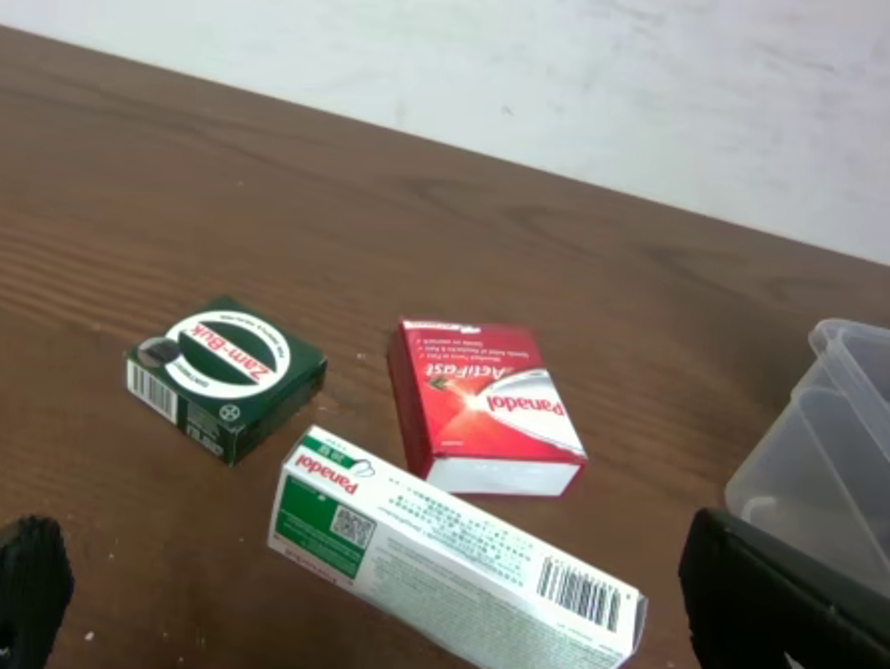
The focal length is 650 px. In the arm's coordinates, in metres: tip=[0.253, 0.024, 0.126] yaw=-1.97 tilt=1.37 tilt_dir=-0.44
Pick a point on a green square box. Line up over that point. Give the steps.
Green square box: pixel (224, 374)
Where the gripper would land: below the image
Offset right in the image ≈ -0.035 m
Offset up in the image ≈ 0.150 m
Image right, in the arm's axes = (cos(yaw), sin(yaw)) = (cos(-1.97), sin(-1.97)) = (-0.389, -0.921)
Image up, in the arm's axes = (-sin(yaw), cos(yaw)) = (0.921, -0.389)
Move = offset right × image right + offset up × image up = -0.035 × (-0.389, -0.921) + 0.150 × (0.921, -0.389) = (0.152, -0.026) m
Target = tip + move = (0.253, 0.024) + (0.152, -0.026) = (0.405, -0.002) m
Length of the move = √(0.152² + (-0.026)²) = 0.154 m
Lined up before moving (within 0.02 m)? 0.154 ≥ 0.02, so no
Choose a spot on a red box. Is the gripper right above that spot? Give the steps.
Red box: pixel (485, 426)
Where the gripper would land: below the image
Offset right in the image ≈ 0.079 m
Offset up in the image ≈ 0.139 m
Image right, in the arm's axes = (cos(yaw), sin(yaw)) = (cos(-1.97), sin(-1.97)) = (-0.389, -0.921)
Image up, in the arm's axes = (-sin(yaw), cos(yaw)) = (0.921, -0.389)
Move = offset right × image right + offset up × image up = 0.079 × (-0.389, -0.921) + 0.139 × (0.921, -0.389) = (0.097, -0.127) m
Target = tip + move = (0.253, 0.024) + (0.097, -0.127) = (0.350, -0.103) m
Length of the move = √(0.097² + (-0.127)²) = 0.160 m
Lined up (within 0.02 m)? 0.160 ≥ 0.02, so no
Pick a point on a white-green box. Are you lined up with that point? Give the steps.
White-green box: pixel (499, 596)
Where the gripper would land: below the image
Offset right in the image ≈ 0.066 m
Offset up in the image ≈ 0.050 m
Image right, in the arm's axes = (cos(yaw), sin(yaw)) = (cos(-1.97), sin(-1.97)) = (-0.389, -0.921)
Image up, in the arm's axes = (-sin(yaw), cos(yaw)) = (0.921, -0.389)
Move = offset right × image right + offset up × image up = 0.066 × (-0.389, -0.921) + 0.050 × (0.921, -0.389) = (0.020, -0.080) m
Target = tip + move = (0.253, 0.024) + (0.020, -0.080) = (0.273, -0.056) m
Length of the move = √(0.020² + (-0.080)²) = 0.082 m
Lined up (within 0.02 m)? 0.082 ≥ 0.02, so no
